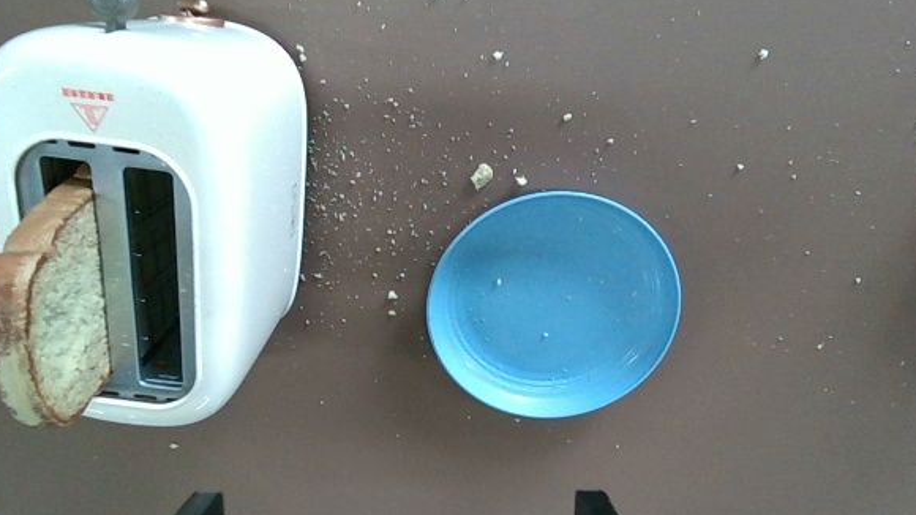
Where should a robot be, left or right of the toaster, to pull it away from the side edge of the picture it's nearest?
right
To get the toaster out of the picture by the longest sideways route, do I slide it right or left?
right
